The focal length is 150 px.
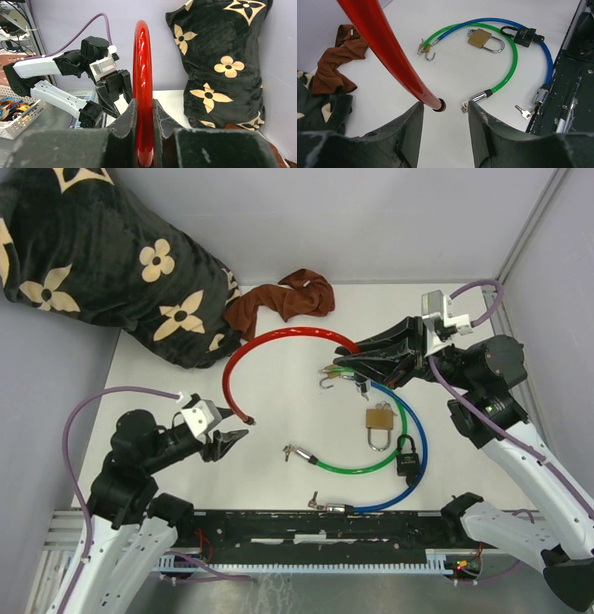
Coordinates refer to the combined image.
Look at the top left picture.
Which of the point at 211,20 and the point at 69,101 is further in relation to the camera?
the point at 211,20

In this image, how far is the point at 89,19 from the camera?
68.8 cm

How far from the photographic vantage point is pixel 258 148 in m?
0.032

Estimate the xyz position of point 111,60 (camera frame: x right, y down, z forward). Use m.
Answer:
(-0.080, -0.054, 0.337)

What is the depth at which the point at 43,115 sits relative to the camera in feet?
2.325

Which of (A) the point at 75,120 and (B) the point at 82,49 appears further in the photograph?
(A) the point at 75,120

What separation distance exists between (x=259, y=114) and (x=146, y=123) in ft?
2.419

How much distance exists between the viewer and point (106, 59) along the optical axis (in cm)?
33.1

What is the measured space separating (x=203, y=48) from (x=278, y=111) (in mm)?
411

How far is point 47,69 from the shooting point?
463 mm

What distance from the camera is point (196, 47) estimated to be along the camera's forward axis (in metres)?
0.698

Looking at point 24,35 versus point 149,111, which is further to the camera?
point 24,35

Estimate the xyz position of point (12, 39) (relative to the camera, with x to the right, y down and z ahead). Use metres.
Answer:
(-0.578, -0.190, 0.642)

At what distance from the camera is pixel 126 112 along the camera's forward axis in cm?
10.5

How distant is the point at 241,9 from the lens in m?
0.595

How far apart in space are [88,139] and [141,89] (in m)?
0.080

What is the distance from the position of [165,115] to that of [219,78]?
62.1cm
